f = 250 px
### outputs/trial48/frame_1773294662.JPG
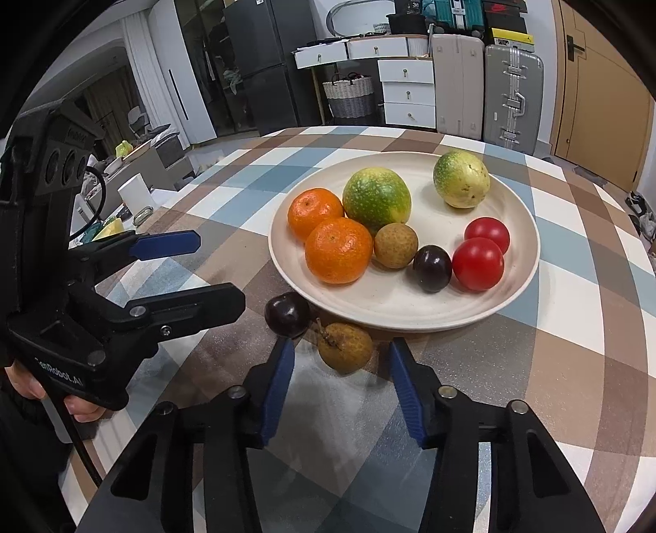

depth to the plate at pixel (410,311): 140 mm
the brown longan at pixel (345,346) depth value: 113 mm
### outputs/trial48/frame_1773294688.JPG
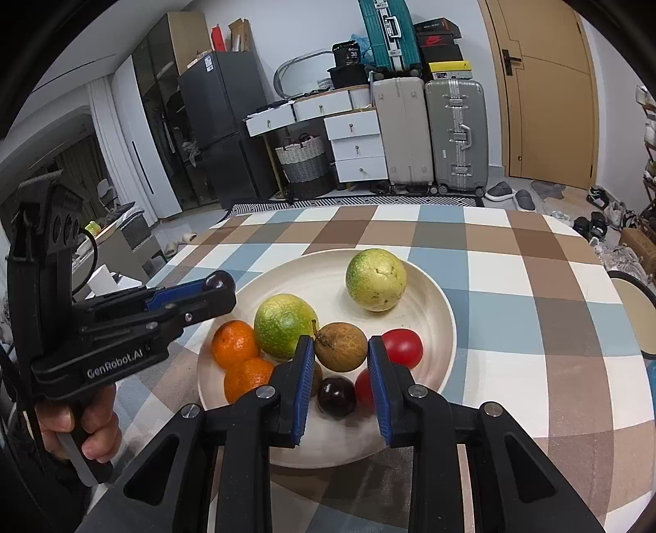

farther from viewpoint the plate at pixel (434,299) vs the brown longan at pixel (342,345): the plate
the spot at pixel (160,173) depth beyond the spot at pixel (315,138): 631 mm
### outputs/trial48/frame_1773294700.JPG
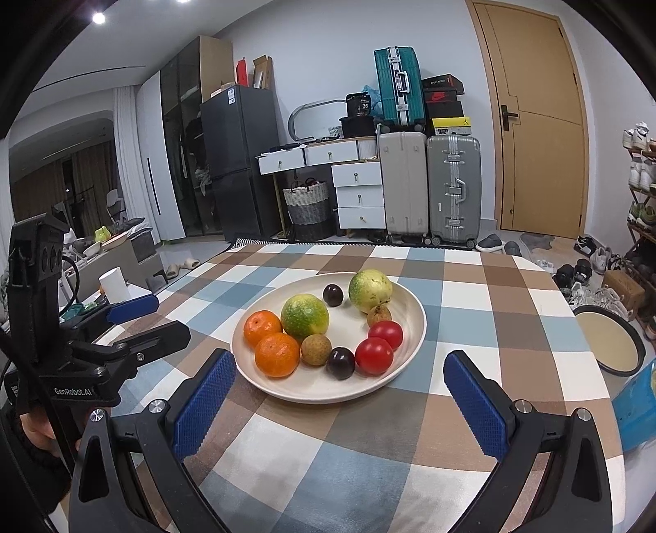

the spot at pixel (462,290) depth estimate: 309 mm
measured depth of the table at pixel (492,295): 287 mm
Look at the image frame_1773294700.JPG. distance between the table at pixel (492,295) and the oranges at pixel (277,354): 271 mm
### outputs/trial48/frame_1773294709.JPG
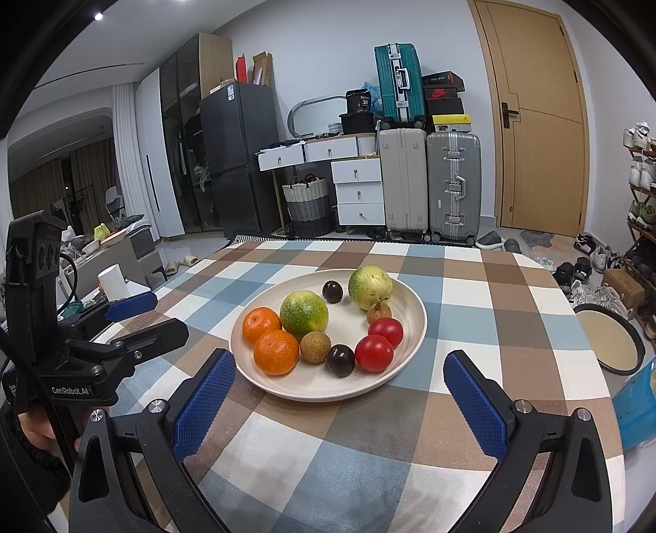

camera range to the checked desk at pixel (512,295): 273 mm
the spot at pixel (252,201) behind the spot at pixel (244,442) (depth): 1812 mm
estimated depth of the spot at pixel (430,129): 1356 mm
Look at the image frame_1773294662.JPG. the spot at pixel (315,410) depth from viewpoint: 117 mm
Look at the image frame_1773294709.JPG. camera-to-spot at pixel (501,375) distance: 178 mm
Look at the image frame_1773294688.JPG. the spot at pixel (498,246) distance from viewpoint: 245 mm
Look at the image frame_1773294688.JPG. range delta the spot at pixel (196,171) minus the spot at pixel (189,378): 1844 mm
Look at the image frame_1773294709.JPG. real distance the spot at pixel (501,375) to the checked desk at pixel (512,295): 142 mm
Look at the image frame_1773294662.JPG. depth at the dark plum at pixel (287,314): 134 mm
